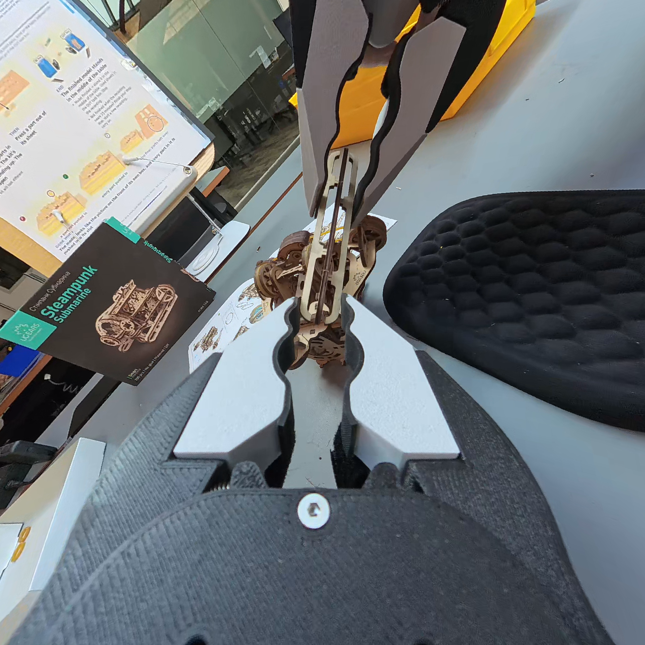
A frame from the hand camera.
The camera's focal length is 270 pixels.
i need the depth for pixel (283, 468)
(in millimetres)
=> 197
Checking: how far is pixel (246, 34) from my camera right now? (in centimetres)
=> 346.8
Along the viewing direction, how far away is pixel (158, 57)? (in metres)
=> 3.224
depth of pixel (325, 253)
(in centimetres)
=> 15.6
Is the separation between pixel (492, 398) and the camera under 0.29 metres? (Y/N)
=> Y.
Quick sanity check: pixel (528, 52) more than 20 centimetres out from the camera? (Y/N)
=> Y.
